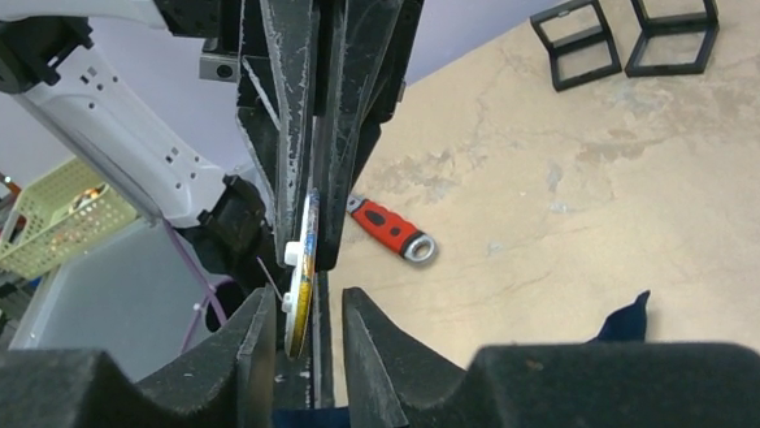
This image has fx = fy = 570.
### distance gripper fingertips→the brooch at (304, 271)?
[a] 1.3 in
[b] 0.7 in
b

